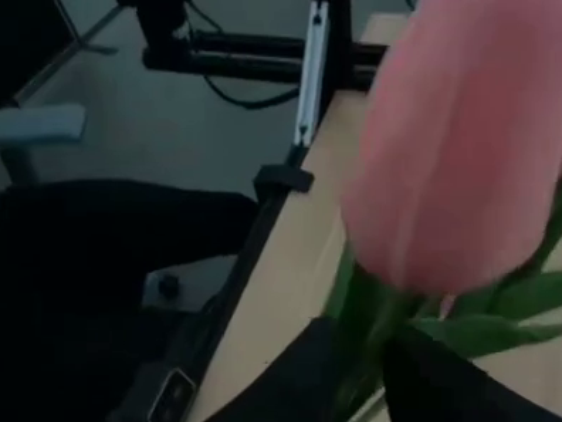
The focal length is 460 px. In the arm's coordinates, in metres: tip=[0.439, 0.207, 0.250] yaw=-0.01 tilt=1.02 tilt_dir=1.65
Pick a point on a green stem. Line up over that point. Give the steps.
Green stem: at (359, 357)
Going straight down, the gripper lands at: (362, 336)
Gap right in the image ≈ -0.002 m
Gap up in the image ≈ -0.006 m
Image right, in the arm's axes = (cos(yaw), sin(yaw)) = (cos(-0.01), sin(-0.01)) = (1.000, -0.010)
Image up, in the arm's axes = (-sin(yaw), cos(yaw)) = (0.010, 1.000)
Move = gap right × image right + gap up × image up = -0.002 × (1.000, -0.010) + (-0.006) × (0.010, 1.000) = (-0.002, -0.006) m
New position = tip + move = (0.439, 0.207) + (-0.002, -0.006) = (0.437, 0.201) m
Distance to move = √((-0.002)² + (-0.006)²) = 0.006 m
Lined up before moving (within 0.02 m)? 0.006 < 0.02, so yes
